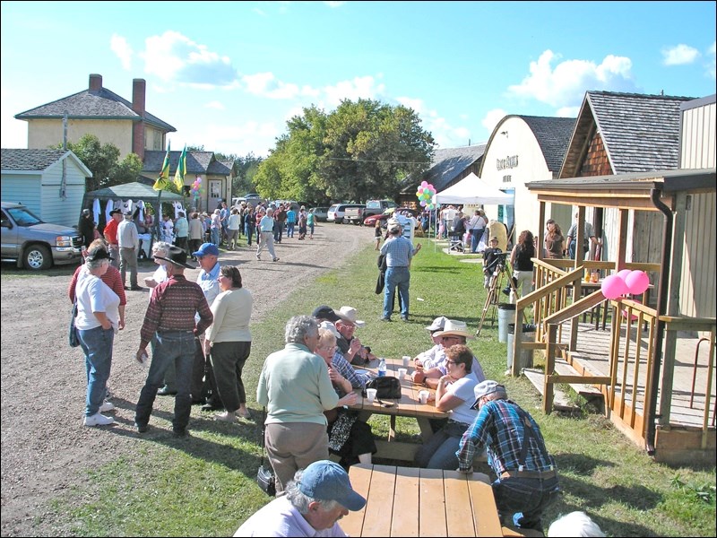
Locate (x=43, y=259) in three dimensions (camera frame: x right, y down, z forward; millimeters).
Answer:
(-7731, -231, 16688)

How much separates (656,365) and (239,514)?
340cm

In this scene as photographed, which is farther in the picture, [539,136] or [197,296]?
[539,136]

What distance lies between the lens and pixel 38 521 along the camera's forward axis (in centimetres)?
450

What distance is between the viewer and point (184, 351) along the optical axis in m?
6.12

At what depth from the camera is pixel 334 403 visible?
4.62 meters

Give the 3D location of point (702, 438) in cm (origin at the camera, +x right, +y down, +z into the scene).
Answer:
(236, 116, 467)

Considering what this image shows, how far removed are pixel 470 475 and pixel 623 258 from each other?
189 inches

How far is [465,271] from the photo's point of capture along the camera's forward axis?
67.2 ft

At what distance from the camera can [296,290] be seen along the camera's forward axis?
15.5 metres

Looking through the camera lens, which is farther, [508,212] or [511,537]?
[508,212]

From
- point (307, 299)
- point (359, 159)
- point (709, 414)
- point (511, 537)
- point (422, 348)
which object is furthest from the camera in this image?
point (359, 159)

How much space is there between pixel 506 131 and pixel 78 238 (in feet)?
63.8

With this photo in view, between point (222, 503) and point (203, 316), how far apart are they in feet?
6.01

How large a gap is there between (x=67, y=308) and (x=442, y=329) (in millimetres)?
8111

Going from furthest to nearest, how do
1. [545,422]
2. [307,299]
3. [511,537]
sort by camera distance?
[307,299]
[545,422]
[511,537]

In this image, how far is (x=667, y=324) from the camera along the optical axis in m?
5.33

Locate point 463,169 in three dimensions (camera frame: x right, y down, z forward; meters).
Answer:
(8.22, -7.73, 53.06)

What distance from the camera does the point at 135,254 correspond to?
14.3 m

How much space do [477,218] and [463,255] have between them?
171cm

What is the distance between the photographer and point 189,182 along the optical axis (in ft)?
162

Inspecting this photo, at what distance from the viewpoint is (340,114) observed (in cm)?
5700

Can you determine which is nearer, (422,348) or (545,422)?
(545,422)
